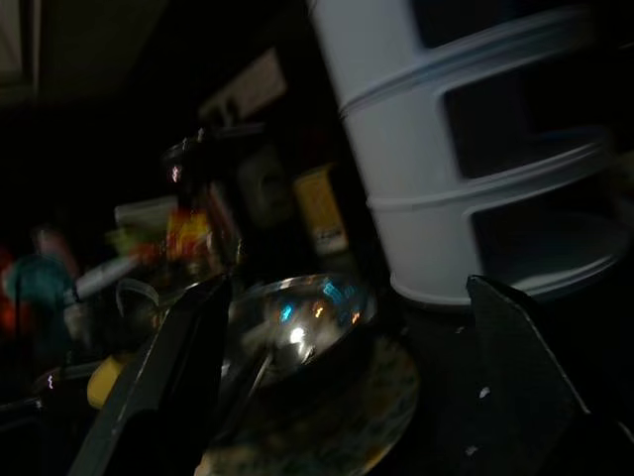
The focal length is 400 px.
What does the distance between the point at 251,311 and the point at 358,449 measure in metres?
0.150

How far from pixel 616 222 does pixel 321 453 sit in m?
0.348

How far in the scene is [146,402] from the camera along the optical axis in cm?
6.5

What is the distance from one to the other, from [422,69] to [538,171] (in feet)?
0.396

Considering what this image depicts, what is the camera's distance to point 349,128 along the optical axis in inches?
16.70

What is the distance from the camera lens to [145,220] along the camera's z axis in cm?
118.3

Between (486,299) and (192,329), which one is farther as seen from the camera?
(486,299)

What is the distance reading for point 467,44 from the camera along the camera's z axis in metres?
0.308

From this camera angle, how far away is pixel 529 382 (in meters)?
0.079

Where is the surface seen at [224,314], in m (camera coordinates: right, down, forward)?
(-0.022, 0.021, 0.096)

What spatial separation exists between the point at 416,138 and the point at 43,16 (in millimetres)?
828

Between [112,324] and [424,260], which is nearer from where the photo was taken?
[424,260]

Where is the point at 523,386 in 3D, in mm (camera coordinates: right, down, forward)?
(42, 32, 80)

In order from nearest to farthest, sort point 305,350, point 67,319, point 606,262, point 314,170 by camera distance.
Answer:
1. point 305,350
2. point 606,262
3. point 67,319
4. point 314,170

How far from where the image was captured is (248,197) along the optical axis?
2.156 feet

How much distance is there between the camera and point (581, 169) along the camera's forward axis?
12.40 inches

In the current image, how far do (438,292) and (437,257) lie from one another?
0.034 m

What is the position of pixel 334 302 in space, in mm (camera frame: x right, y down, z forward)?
(13, 56, 292)

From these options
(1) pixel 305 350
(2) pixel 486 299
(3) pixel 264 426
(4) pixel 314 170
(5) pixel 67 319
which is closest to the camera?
(2) pixel 486 299

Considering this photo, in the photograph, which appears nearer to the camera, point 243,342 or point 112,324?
point 243,342

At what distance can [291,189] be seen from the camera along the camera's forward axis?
2.282ft

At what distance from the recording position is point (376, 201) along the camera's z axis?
1.339 feet

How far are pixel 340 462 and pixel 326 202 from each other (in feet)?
1.602
